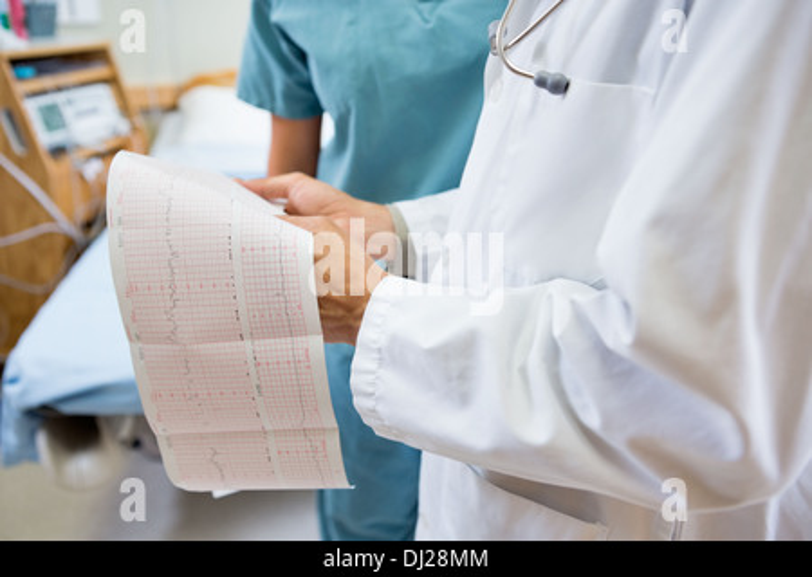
From where the picture was taken, the fetal heartbeat printout located at (x=221, y=330) is about 60 cm away.
